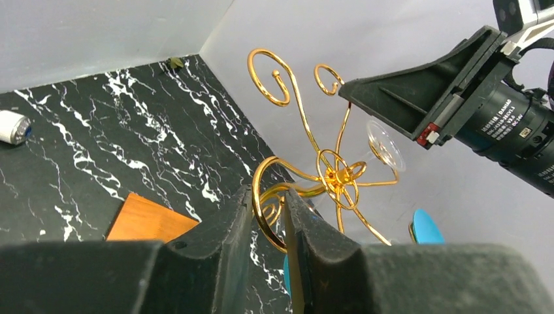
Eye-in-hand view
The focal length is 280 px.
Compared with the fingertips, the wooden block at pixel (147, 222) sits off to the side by 18.4 centimetres to the left.
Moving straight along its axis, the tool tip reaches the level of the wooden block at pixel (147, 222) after 11.5 centimetres.
